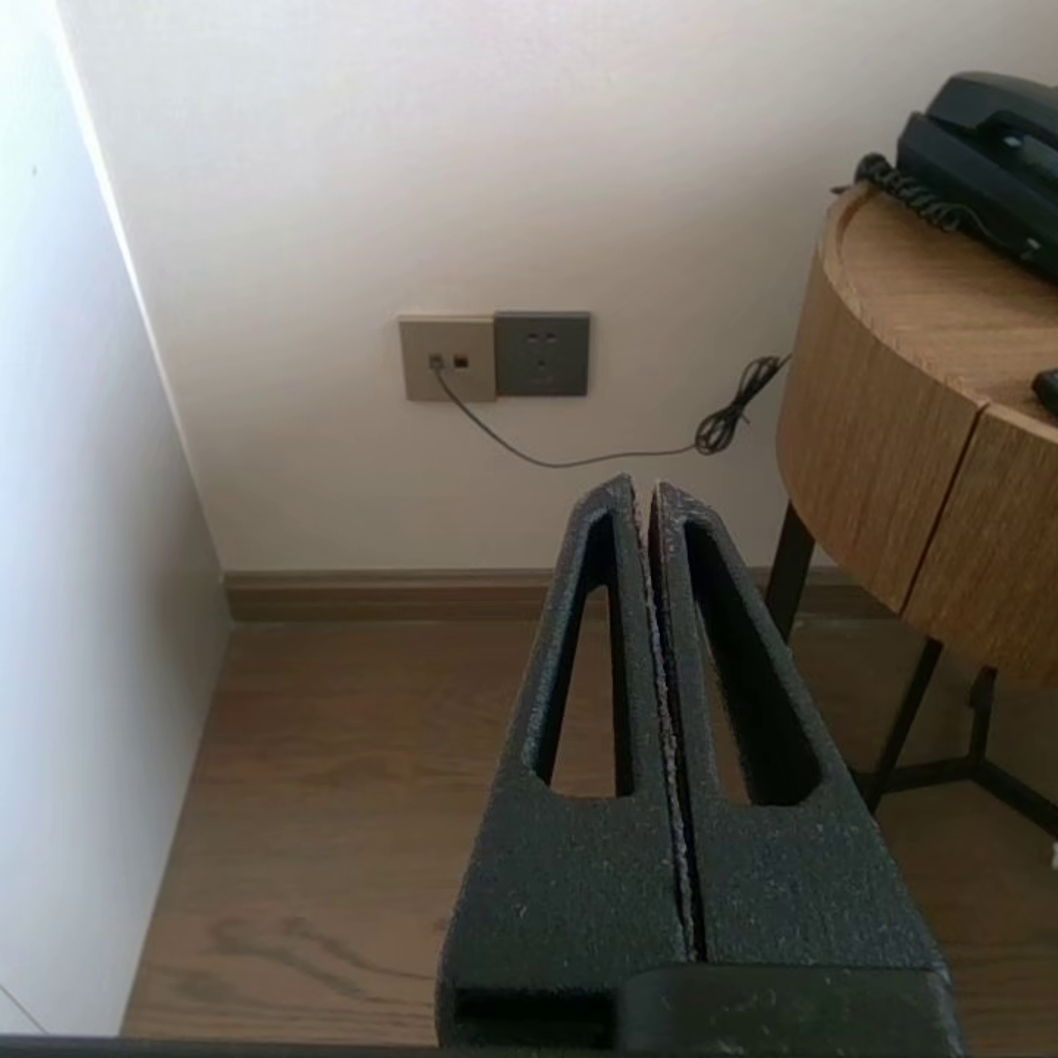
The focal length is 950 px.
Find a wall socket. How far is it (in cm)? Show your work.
Position in the image: (443, 340)
Edges: (401, 359), (494, 359)
Size in the image = 494 - 401 = 93 px
Physical size ≈ 8.3 cm
Distance = focal length · physical size / size in the image = 950 · 8.3 / 93 = 84.8 cm
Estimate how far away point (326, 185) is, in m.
0.73
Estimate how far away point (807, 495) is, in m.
0.66
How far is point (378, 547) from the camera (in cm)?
102.6
